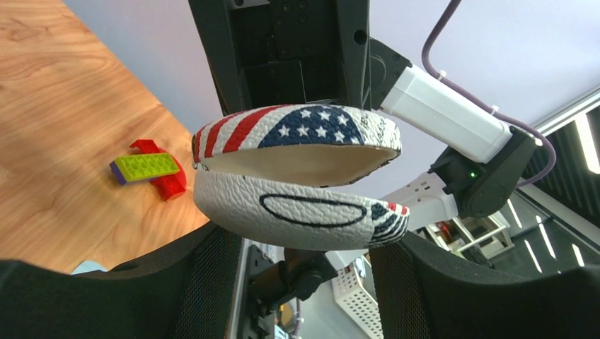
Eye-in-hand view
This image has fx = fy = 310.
> How far from the camera would you say the point at (240, 152) is, in centimeters?
7.8 cm, roughly.
> Say how far the point at (582, 193) is from the point at (293, 317). [centimeters]
Straight line: 421.4 cm.
> Estimate the distance that separates the point at (240, 152) and the point at (172, 225). [centimeters]
Roughly 39.6 cm.
> Ranking the point at (431, 25) and the point at (54, 167) by distance from the camera, which comes out farther?
The point at (431, 25) is more distant.
> Under 100 cm from the camera, the point at (293, 317)? Write 1 for yes and 0 for no.
1
> Checking: how far is the point at (172, 225) from my camera right now, in centimeters?
Around 42.6 cm.
> distance the point at (170, 55) and the point at (54, 167)
[centimeters]
About 35.6 cm, straight-line.
